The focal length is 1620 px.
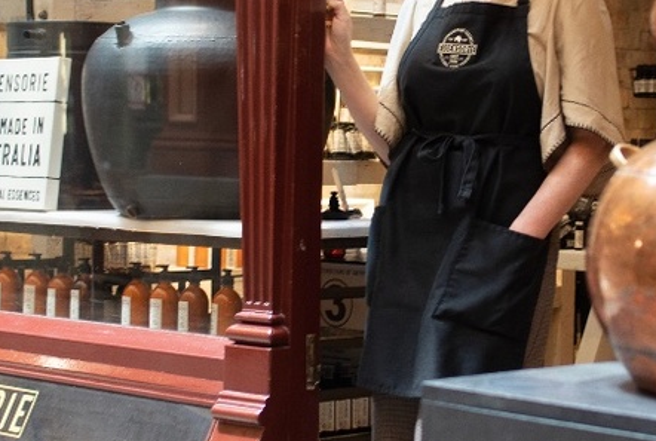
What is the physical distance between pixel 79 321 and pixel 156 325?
0.23 meters

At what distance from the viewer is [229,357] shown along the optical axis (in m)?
2.69

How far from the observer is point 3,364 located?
3213mm

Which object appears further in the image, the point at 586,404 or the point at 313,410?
the point at 313,410

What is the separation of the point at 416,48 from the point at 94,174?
90 centimetres

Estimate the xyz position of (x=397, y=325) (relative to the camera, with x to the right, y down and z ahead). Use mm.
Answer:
(109, 166, 2564)

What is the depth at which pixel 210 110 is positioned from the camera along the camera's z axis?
9.60ft

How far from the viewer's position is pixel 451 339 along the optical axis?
249 centimetres

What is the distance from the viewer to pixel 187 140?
2.98 metres

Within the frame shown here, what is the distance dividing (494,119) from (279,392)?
568 millimetres

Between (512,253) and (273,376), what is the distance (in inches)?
17.8

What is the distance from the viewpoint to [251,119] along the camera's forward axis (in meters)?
2.71

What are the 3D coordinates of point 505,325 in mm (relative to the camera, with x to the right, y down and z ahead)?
(271, 161, 2486)

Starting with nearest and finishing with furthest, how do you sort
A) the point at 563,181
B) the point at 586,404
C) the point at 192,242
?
the point at 586,404, the point at 563,181, the point at 192,242

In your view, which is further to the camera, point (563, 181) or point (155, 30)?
point (155, 30)

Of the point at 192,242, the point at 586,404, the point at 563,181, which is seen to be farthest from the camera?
the point at 192,242

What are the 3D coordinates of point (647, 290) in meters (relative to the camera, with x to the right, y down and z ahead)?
(0.24, 0.05, 1.23)

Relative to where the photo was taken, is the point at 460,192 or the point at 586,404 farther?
the point at 460,192

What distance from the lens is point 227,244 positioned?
2818mm

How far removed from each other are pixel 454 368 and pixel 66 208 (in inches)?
43.3

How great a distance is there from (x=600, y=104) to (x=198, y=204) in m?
0.81

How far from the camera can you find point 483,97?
2518 millimetres

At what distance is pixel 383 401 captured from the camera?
261 centimetres
